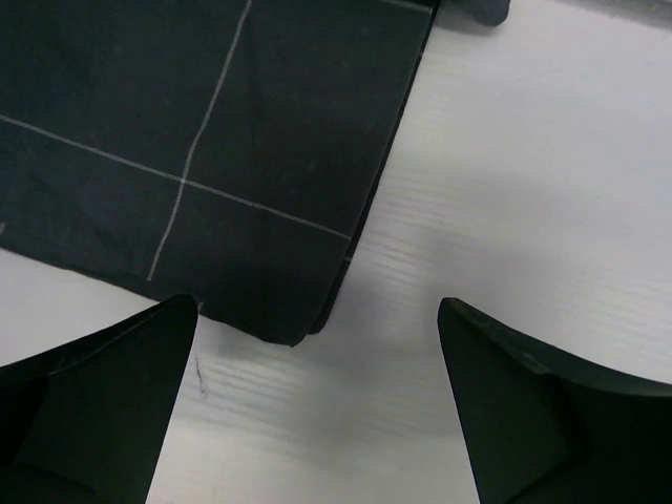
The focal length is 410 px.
Lateral shift needed to align the end effector with the dark grid-lined placemat @ column 194, row 147 in cm? A rough figure will do. Don't use digits. Answer: Five centimetres to the left
how far is the dark grid-lined placemat @ column 194, row 147 in front of gripper along the direction its pointing
In cm, please. A rough figure will do. Don't use digits. Answer: Six centimetres
